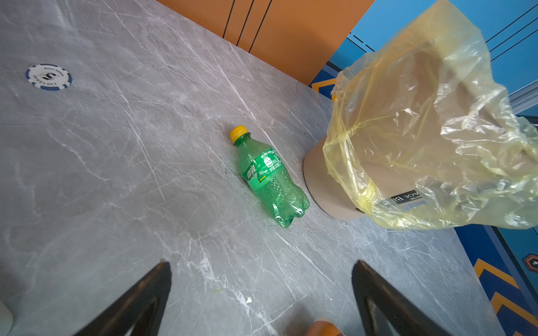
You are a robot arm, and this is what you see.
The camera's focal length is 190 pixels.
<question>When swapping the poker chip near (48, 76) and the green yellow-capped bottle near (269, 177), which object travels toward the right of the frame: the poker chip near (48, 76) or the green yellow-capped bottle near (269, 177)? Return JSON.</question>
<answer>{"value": "the poker chip"}</answer>
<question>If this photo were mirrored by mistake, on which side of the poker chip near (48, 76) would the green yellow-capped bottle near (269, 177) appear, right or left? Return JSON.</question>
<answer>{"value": "left"}</answer>
